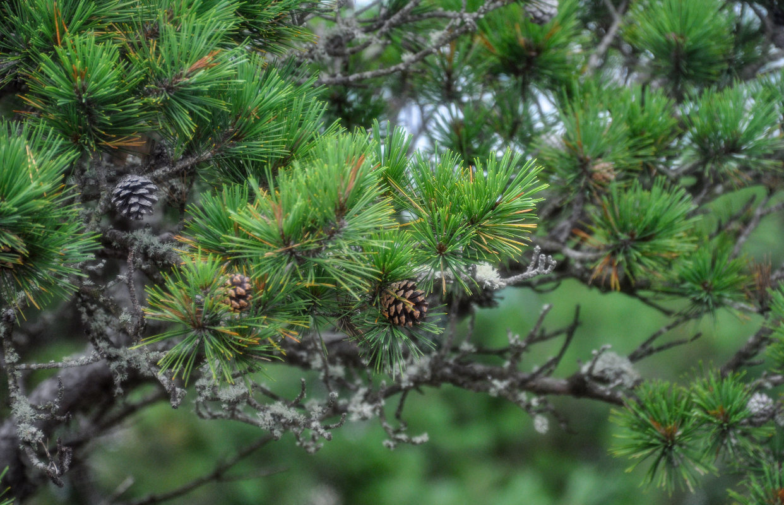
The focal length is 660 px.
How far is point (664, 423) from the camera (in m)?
0.826
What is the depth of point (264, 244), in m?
0.548
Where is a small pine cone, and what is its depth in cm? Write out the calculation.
Position in the image: (404, 303)
Opposite edges: (386, 288), (421, 319)
Apparent size = √((421 - 386)² + (319 - 288)²) = 47 px
Physical size ≈ 4.2 cm
Distance from the camera = focal length × physical size / apparent size = 660 × 4.2 / 47 = 59.0 cm
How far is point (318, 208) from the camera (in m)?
0.536
